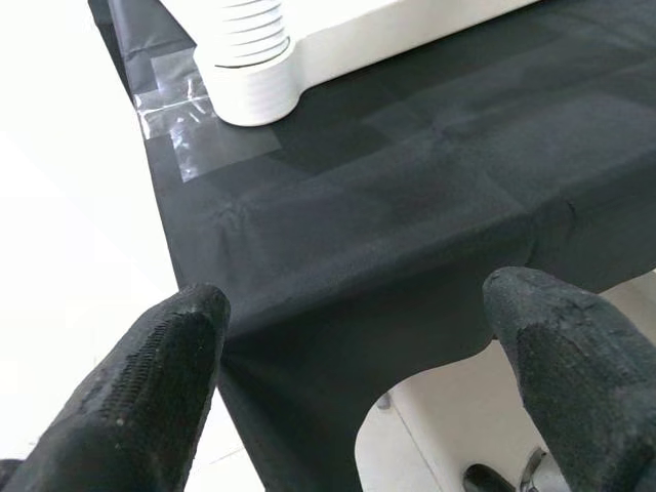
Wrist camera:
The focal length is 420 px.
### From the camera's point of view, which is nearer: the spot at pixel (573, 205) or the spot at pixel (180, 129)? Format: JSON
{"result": "spot at pixel (573, 205)"}

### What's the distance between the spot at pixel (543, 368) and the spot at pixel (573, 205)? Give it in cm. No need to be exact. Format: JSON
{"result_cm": 18}

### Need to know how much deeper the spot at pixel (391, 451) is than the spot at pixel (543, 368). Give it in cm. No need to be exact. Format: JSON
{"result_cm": 72}

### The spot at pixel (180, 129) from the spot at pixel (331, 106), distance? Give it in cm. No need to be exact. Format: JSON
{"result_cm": 10}

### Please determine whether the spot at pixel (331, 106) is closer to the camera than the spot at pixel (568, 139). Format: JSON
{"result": false}

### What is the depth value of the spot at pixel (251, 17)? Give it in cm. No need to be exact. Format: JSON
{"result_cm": 22}

